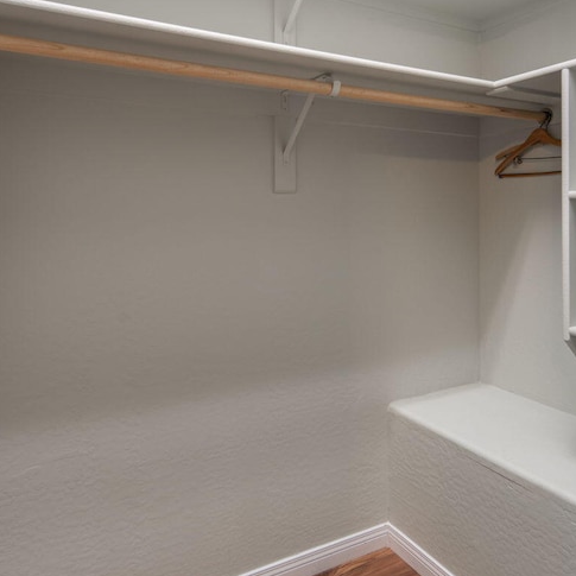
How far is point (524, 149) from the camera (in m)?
1.856
